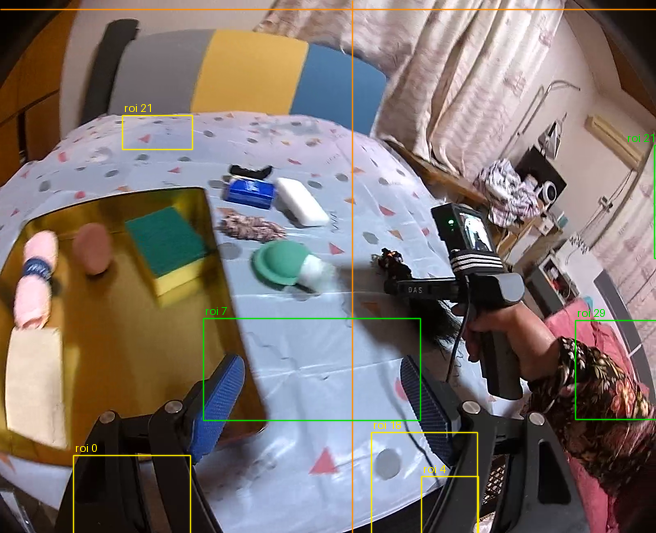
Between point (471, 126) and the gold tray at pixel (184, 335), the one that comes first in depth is the gold tray at pixel (184, 335).
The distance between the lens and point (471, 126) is 101.4 centimetres.
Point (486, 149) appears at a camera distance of 121.7 centimetres.
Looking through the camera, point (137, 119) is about 47.5 centimetres away.
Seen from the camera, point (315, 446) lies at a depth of 17.8 centimetres.
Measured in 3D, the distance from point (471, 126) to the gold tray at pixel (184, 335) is 157.0 centimetres.
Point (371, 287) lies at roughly 34.2 centimetres from the camera.
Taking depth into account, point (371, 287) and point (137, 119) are 81.4 centimetres apart.
